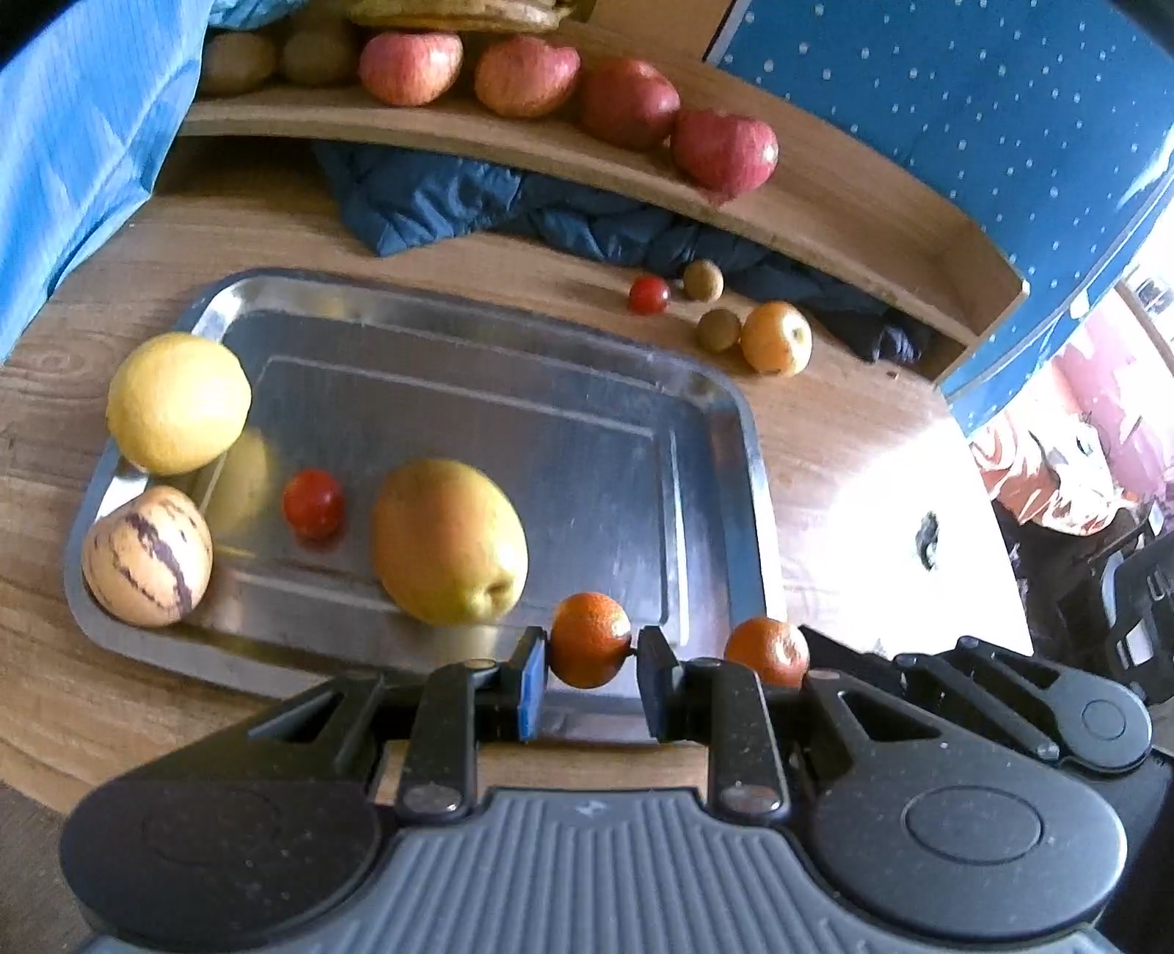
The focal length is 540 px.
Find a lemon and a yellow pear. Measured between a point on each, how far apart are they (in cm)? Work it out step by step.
Lemon: pixel (178, 402), depth ≈ 14.9 cm
Yellow pear: pixel (448, 541), depth ≈ 15.7 cm
Gap across the image ≈ 11.3 cm
Depth gap = 15.7 - 14.9 = 0.8 cm
Total distance = √(gap across the image² + depth gap²) = √(11.3² + 0.8²) = 11.3 cm
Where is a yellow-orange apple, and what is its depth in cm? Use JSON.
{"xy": [776, 338], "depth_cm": 29.6}
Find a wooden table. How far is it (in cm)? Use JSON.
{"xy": [844, 456], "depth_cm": 31.3}
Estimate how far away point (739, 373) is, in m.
0.317
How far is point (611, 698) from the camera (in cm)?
19.6
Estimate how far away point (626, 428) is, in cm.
26.5
